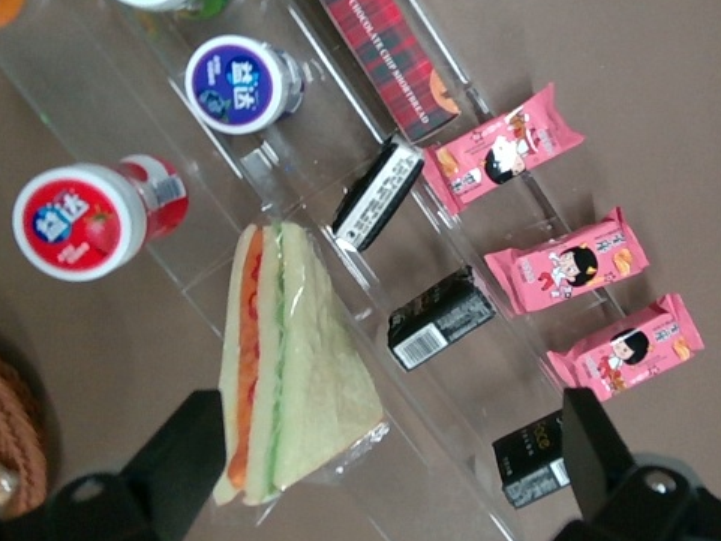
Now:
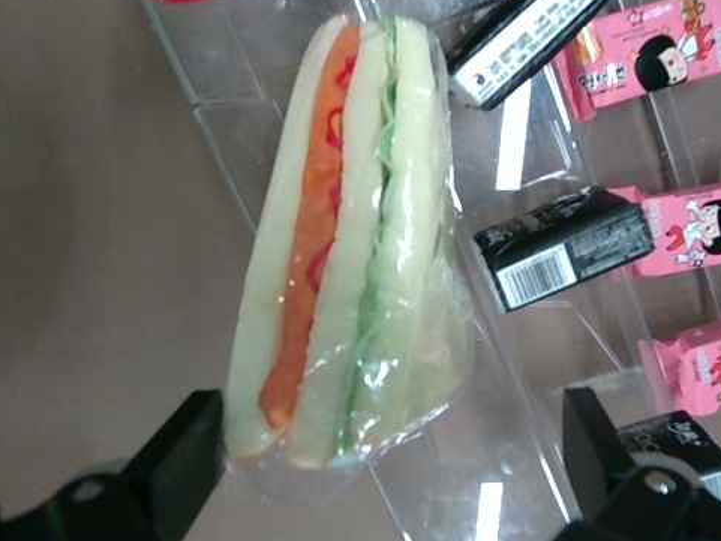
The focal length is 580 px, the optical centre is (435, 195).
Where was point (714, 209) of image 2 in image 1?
[570, 255]
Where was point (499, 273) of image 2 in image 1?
[395, 348]
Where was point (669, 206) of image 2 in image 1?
[535, 259]
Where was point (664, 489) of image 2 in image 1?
on the gripper
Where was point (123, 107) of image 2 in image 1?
[146, 257]
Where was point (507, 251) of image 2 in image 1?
[399, 331]
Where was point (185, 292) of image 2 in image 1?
[217, 375]
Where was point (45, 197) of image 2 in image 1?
[108, 329]
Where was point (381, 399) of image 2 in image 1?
[288, 462]
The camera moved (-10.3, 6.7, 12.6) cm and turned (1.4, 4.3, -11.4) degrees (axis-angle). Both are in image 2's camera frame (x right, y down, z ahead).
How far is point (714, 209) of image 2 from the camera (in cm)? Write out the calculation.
In image 1: (570, 255)
Lens distortion: small
Without the rotation = (570, 255) rotated by (-1.4, -4.3, 11.4) degrees = (510, 289)
Disparity in x = 510 - 714 = -204 px
Pixels from centre = 510 - 435 = 75 px
Depth = (focal length * move right - pixels from centre * move ahead) / disparity = (580 * (-10.3) - 75 * 12.6) / (-204) = (-5974 - 945) / (-204) = -6919 / (-204) = 33.9 cm
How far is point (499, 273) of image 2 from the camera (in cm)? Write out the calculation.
In image 1: (395, 348)
Lens distortion: small
Without the rotation = (395, 348) rotated by (-1.4, -4.3, 11.4) degrees = (319, 349)
Disparity in x = 319 - 499 = -180 px
Pixels from centre = 319 - 435 = -116 px
Depth = (focal length * move right - pixels from centre * move ahead) / disparity = (580 * (-10.3) - (-116) * 12.6) / (-180) = (-5974 - (-1461.6)) / (-180) = -4512.4 / (-180) = 25.1 cm
